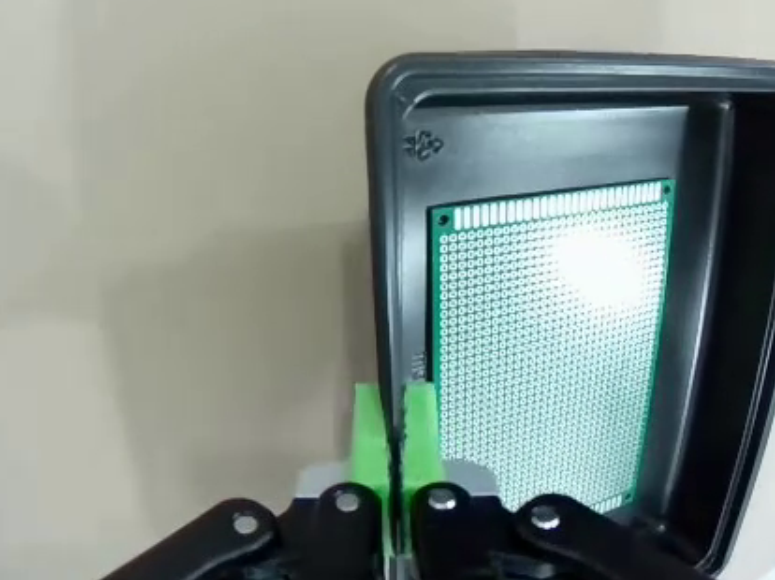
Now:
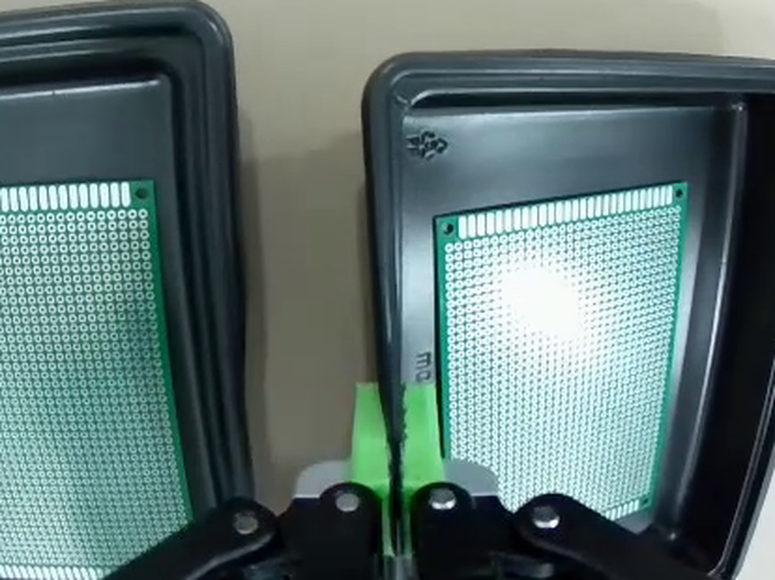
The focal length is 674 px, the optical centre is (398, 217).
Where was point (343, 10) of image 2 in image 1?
out of view
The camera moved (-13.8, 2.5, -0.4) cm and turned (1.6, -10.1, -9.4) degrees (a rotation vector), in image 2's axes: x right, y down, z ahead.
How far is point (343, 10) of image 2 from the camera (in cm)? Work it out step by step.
In image 1: out of view, so can't triangulate
Depth ≈ 15.4 cm
